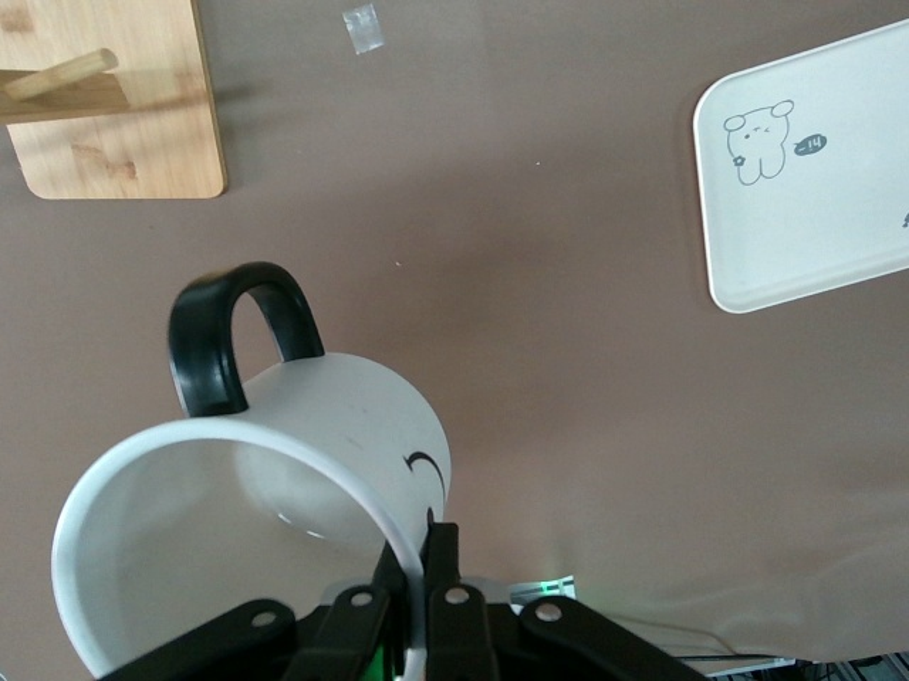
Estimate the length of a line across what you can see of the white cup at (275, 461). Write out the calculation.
Physical size ≈ 10.1 cm
Endpoints: (82, 477), (446, 447)
Apparent size = √((446 − 82)² + (477 − 447)²) = 365 px
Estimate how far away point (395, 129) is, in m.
0.457
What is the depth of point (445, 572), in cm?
13.0
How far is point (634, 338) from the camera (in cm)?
55.0
